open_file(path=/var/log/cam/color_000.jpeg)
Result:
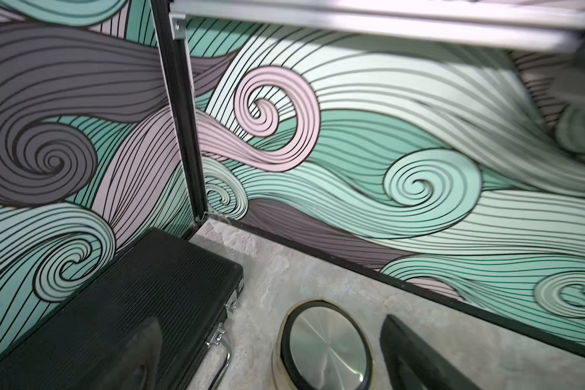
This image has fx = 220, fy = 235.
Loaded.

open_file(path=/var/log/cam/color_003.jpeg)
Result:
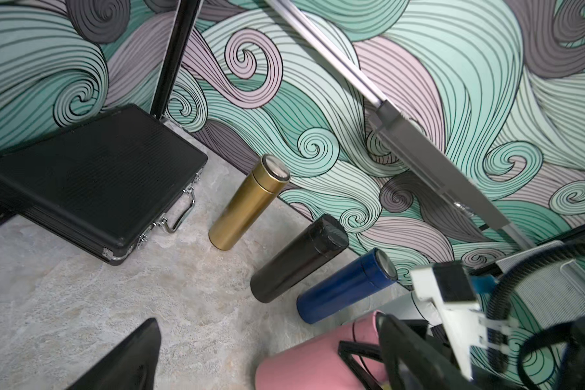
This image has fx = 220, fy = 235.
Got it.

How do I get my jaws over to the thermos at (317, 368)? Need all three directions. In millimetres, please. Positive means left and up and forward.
[-59, -210, 90]
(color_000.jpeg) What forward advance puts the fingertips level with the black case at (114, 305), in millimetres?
152
